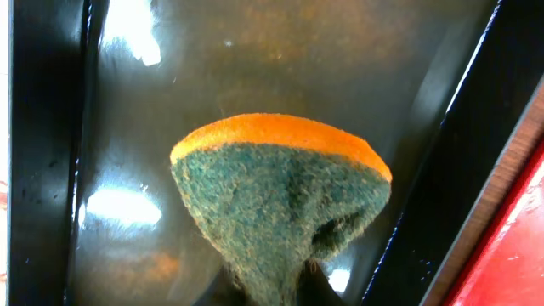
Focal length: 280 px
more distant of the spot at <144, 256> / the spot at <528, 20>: spot at <144, 256>
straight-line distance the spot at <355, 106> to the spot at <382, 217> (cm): 6.8
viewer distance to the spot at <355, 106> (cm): 14.0
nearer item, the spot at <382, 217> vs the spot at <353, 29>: spot at <353, 29>
